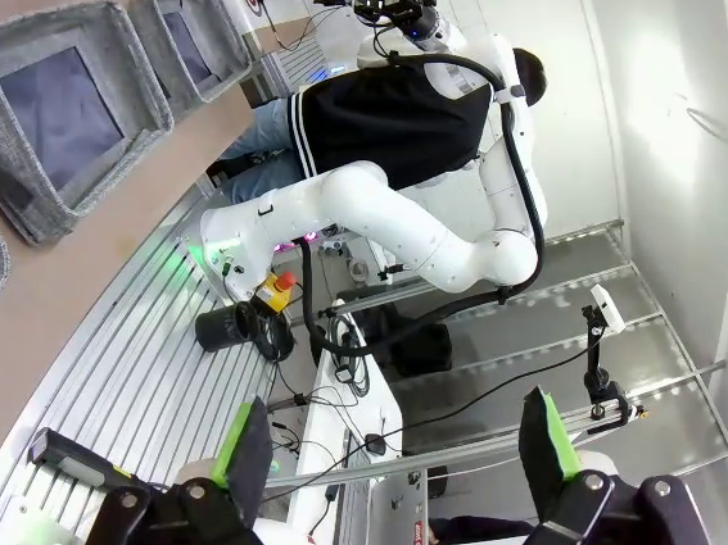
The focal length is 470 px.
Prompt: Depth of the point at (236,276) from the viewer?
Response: 0.98 meters

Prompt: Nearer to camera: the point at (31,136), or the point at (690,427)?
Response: the point at (31,136)

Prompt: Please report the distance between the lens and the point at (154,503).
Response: 0.09 meters

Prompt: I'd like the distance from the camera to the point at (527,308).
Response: 3.49 meters

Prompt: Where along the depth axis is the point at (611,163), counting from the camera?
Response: 3.51 meters

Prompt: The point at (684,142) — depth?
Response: 2.16 meters

